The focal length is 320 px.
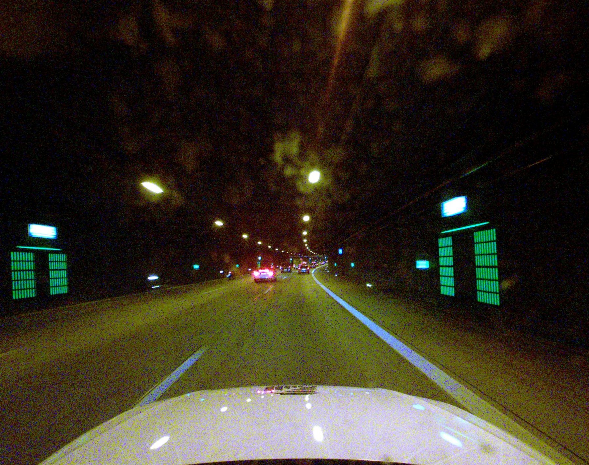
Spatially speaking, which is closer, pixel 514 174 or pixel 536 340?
pixel 536 340

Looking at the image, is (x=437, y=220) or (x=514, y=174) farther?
(x=437, y=220)

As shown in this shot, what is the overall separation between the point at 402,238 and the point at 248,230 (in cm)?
1871

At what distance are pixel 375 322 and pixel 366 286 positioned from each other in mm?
13283

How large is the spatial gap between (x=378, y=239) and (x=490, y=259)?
488 inches

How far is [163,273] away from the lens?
24918 mm

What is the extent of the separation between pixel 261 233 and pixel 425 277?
2289 centimetres

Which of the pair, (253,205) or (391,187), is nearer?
(391,187)

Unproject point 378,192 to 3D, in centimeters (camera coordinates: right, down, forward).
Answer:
(443, -207, 1742)

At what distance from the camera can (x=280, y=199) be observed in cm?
1791

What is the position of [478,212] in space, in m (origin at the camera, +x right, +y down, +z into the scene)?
(5.51, -0.57, 9.88)

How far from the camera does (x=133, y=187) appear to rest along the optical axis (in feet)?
44.8

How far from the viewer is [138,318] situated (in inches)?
360

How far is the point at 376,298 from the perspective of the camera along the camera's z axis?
46.8 ft

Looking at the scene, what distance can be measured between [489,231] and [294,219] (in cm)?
1731

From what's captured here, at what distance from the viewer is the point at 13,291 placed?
455 inches

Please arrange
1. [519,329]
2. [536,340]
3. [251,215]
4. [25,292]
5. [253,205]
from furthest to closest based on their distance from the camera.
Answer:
[251,215], [253,205], [25,292], [519,329], [536,340]

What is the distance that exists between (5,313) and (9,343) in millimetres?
5396

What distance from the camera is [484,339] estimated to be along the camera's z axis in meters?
6.31

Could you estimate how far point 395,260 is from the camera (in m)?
18.1

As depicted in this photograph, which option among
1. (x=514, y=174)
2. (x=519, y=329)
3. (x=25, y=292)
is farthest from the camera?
(x=25, y=292)

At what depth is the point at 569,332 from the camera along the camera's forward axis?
6.18 m

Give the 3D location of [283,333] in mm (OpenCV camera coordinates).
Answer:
(-244, 2201, 6945)
